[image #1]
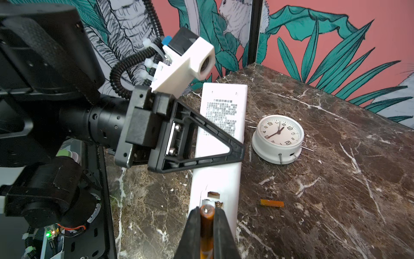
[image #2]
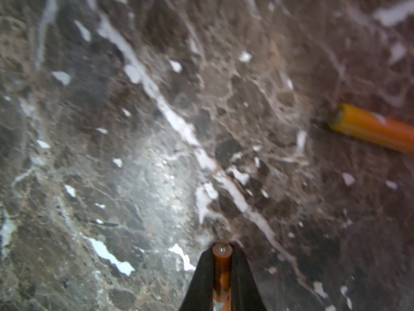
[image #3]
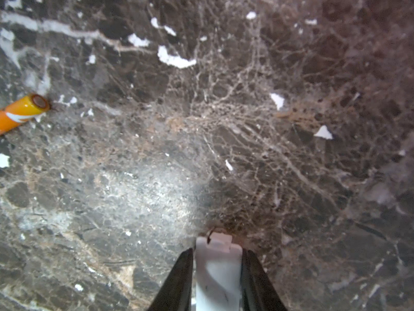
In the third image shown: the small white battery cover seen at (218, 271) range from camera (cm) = 9
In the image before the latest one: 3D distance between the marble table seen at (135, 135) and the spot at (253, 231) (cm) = 8
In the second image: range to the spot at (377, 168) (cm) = 7
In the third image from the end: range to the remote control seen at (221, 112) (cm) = 15
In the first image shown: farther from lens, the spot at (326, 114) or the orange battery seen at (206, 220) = spot at (326, 114)
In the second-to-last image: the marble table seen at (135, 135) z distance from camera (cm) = 9
